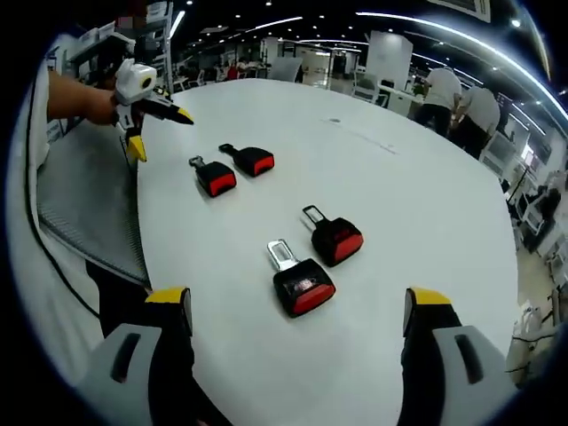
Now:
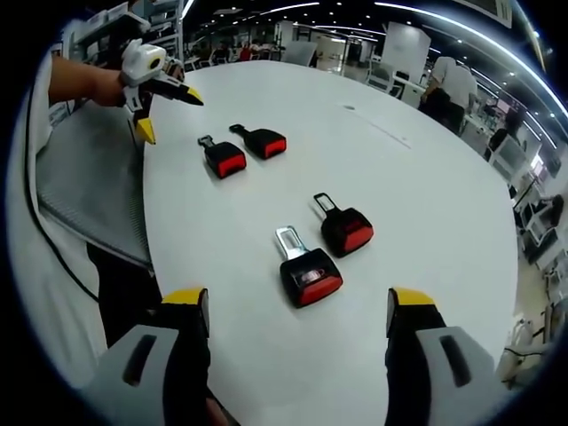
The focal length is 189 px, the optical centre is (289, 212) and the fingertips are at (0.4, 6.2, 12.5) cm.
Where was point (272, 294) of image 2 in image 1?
[266, 304]
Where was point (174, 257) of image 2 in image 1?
[170, 273]
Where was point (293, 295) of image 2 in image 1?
[287, 305]
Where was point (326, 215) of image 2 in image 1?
[315, 226]
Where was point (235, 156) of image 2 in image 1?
[225, 175]
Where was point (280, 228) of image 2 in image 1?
[271, 242]
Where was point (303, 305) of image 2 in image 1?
[297, 315]
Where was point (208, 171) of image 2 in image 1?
[199, 190]
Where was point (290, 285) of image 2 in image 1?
[284, 295]
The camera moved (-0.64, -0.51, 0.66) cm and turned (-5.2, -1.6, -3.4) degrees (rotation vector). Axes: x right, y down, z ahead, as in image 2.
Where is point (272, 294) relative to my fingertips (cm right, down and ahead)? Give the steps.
Same point in image 1: (266, 304)
Lens distortion: too large to triangulate
Depth ≈ 17.8 cm
Right of the camera ≈ -1.7 cm
Down from the camera ≈ 8.3 cm
Offset = (right, down, depth) − fingertips = (-1.7, 8.3, 17.8) − (0.4, 6.2, 12.5) = (-2.1, 2.1, 5.3) cm
Between the fingers? no
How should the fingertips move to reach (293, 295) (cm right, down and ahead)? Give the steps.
Same point in image 1: (287, 305)
Lens distortion: too large to triangulate
Depth ≈ 16.5 cm
Right of the camera ≈ 0.4 cm
Down from the camera ≈ 7.9 cm
Offset = (right, down, depth) − fingertips = (0.4, 7.9, 16.5) − (0.4, 6.2, 12.5) = (0.0, 1.7, 4.0) cm
Between the fingers? no
